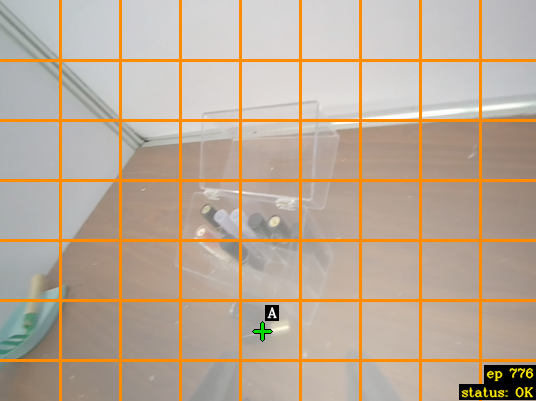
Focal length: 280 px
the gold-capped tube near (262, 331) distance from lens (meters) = 0.328
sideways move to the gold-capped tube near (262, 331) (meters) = 0.022 to the left
